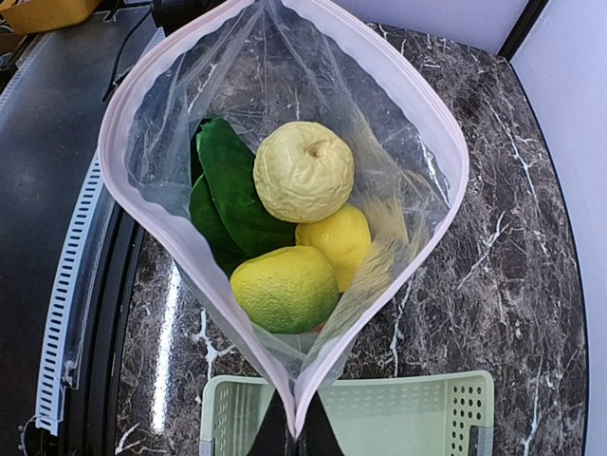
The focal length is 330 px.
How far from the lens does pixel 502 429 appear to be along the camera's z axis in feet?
1.06

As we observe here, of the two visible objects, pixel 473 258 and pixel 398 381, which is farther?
pixel 473 258

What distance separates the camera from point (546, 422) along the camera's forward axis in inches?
12.79

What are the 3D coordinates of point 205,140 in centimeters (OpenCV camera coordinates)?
(-5.6, -5.5, 19.4)

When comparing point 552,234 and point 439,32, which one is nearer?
point 552,234

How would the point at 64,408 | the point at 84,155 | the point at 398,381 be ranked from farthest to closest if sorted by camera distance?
the point at 84,155
the point at 64,408
the point at 398,381

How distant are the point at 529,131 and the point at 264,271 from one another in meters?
0.65

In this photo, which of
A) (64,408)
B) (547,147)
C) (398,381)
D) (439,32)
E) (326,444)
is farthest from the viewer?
(439,32)

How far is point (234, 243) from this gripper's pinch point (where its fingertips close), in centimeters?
12.6

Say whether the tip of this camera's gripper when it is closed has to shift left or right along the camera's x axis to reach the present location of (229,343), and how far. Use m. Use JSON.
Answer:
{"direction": "left", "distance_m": 0.075}

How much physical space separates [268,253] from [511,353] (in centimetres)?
39.7

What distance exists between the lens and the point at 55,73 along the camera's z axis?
20.04 inches

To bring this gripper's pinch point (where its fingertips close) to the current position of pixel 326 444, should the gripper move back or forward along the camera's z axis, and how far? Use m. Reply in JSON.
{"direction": "back", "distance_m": 0.033}

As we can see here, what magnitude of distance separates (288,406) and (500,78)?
2.624 feet

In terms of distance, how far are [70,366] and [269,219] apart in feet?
1.12

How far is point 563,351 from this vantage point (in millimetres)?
367

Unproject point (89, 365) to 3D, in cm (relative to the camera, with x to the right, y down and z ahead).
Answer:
(-25.6, 17.0, 32.6)

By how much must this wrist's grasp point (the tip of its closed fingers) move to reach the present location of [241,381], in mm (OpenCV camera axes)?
(-49, 87, 178)

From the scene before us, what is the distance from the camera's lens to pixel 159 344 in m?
0.35

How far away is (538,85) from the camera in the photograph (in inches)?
21.98

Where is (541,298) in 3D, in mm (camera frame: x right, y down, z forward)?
(383, 109, 398)

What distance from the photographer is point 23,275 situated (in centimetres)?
35.6

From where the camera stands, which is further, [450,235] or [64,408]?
[450,235]

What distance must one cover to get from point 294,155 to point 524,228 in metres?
0.46

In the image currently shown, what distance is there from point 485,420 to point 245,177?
1.102 feet

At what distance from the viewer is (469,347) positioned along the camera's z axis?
36.9cm

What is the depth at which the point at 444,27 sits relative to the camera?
24.78 inches
